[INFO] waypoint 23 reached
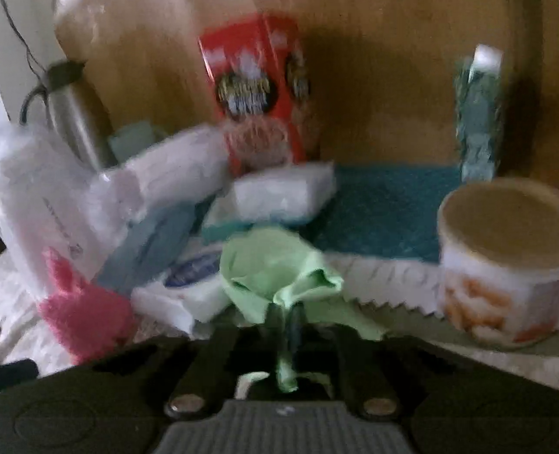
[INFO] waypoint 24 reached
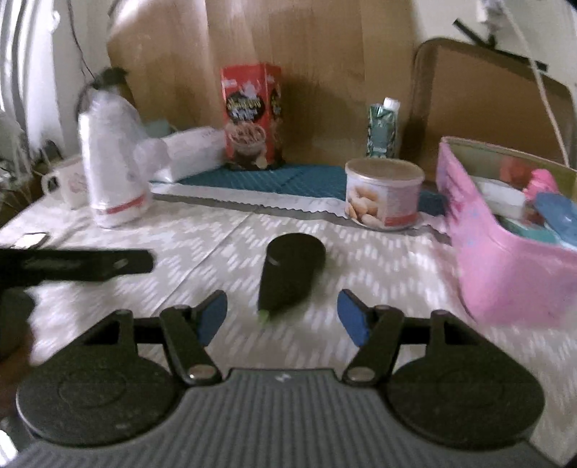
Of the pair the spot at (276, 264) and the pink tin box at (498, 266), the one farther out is the spot at (276, 264).
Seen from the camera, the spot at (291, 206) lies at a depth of 30.6 cm.
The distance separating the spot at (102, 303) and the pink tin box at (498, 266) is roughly 28.4 cm.
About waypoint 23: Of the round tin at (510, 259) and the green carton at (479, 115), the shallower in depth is the round tin.
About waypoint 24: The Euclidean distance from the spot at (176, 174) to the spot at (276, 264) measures 28.8 cm.
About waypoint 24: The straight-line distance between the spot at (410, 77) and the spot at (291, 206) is 32.2 cm.
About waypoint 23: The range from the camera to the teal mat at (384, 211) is 25.6 cm.
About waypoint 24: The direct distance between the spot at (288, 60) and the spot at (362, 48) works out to 13.8 cm.
